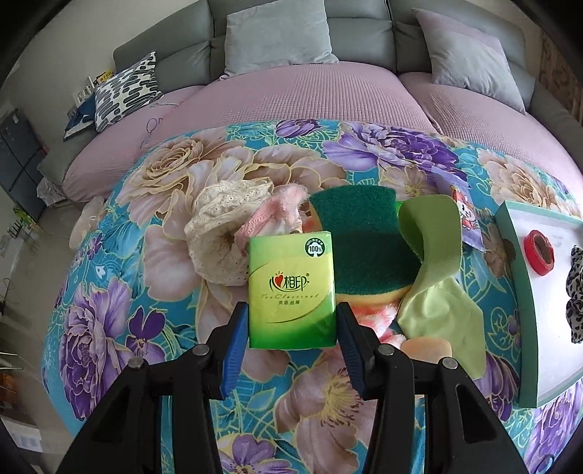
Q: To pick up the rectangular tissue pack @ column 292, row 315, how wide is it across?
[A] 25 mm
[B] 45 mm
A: [B]
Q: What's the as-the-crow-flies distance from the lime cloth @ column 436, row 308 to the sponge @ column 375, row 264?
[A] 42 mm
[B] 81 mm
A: [B]
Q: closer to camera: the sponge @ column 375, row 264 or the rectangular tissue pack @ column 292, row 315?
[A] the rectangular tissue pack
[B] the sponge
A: [A]
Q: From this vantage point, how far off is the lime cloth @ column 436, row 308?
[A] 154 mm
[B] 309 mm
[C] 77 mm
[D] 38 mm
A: [A]
